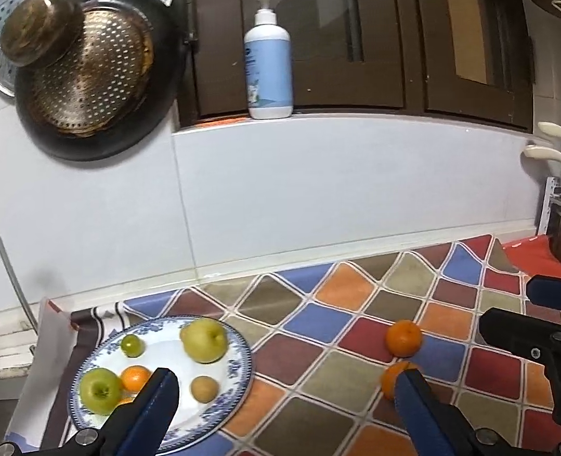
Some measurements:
### Measure the spot at pixel (84,185) to the spot at pixel (392,342), straight line. (Unit: cm)
around 42.3 centimetres

### Say whether the spot at pixel (84,185) sits closer to the lens than the spot at pixel (501,130) does. Return a boolean.
true

### Pick the nearer of the spot at pixel (468,318) and the spot at pixel (524,374).
the spot at pixel (524,374)

### how much further back is the spot at pixel (484,131) compared to the spot at pixel (21,352)
(Unit: cm)
around 11.7 centimetres

### Between the spot at pixel (501,130) and the spot at pixel (468,318), how far is it, in cm?
around 38.4 centimetres

### What depth would a depth sensor at the camera report for the spot at pixel (392,342), in cm?
around 31.0 centimetres

